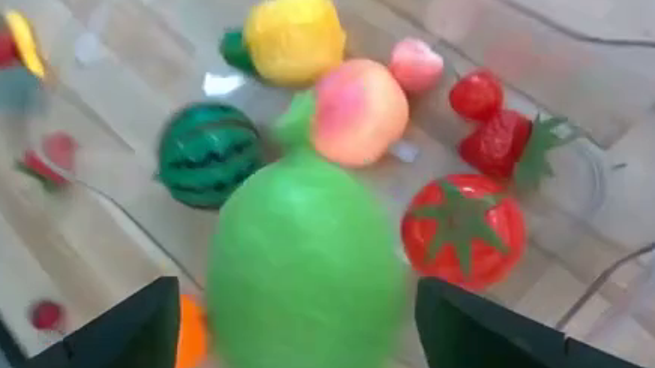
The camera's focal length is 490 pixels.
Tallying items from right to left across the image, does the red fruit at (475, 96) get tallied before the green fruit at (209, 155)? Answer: yes
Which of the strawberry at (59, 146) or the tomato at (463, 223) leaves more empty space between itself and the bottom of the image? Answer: the strawberry
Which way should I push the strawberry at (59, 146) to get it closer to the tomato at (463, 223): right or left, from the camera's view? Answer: right
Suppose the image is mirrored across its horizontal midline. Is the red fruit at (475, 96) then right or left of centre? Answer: right
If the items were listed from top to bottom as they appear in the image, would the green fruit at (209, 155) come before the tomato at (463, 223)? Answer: yes
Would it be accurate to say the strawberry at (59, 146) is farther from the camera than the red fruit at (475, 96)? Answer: yes
